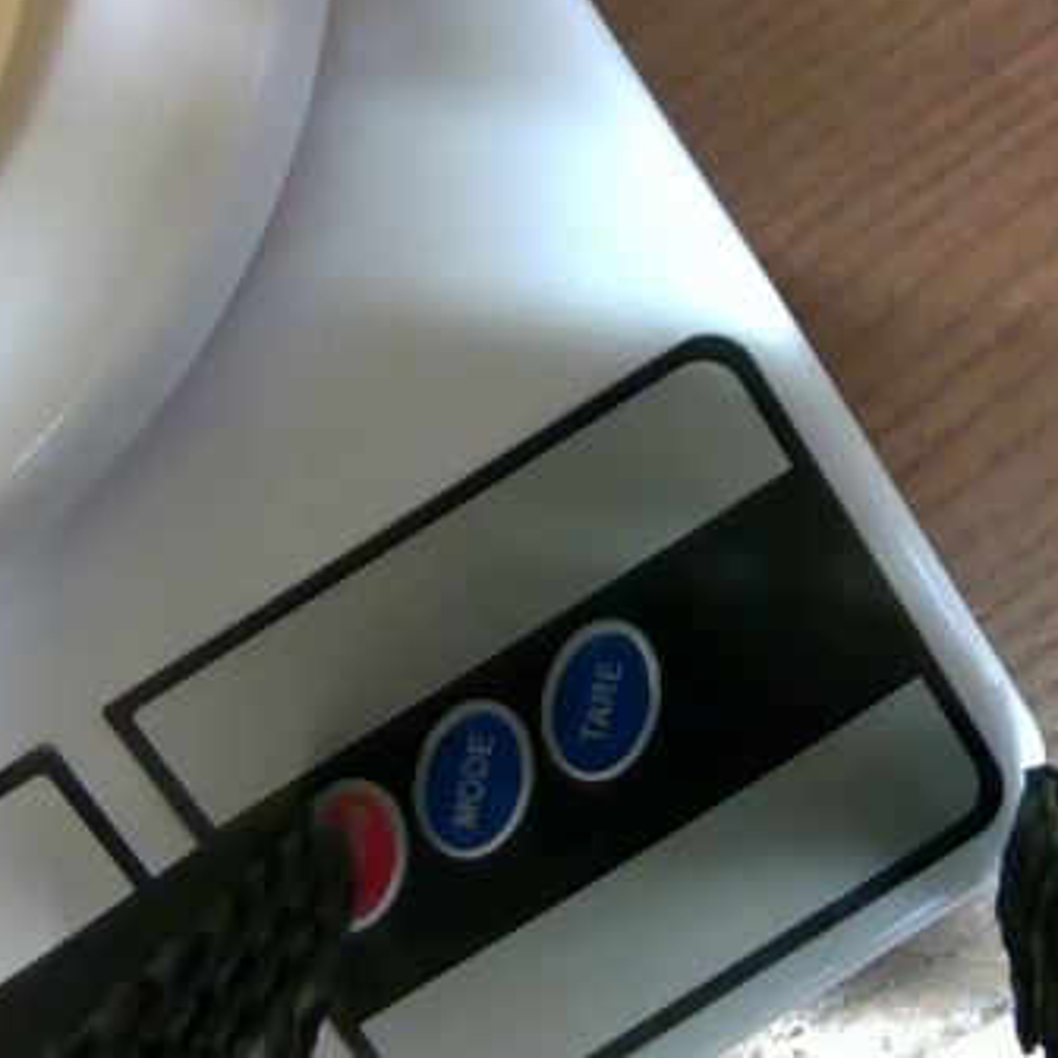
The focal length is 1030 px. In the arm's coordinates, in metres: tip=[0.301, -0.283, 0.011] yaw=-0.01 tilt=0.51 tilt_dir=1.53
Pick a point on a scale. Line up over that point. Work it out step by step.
Scale: at (489, 574)
Where the gripper would land: (664, 847)
Error right in the image ≈ -0.016 m
Error up in the image ≈ 0.026 m
Image right, in the arm's axes = (cos(yaw), sin(yaw)) = (cos(-0.01), sin(-0.01)) = (1.000, -0.010)
Image up, in the arm's axes = (-sin(yaw), cos(yaw)) = (0.010, 1.000)
Move = error right × image right + error up × image up = -0.016 × (1.000, -0.010) + 0.026 × (0.010, 1.000) = (-0.016, 0.026) m
Goal = tip + move = (0.301, -0.283) + (-0.016, 0.026) = (0.285, -0.257) m
Distance to move = √((-0.016)² + 0.026²) = 0.031 m
Lined up already (within 0.02 m)? 0.031 ≥ 0.02, so no
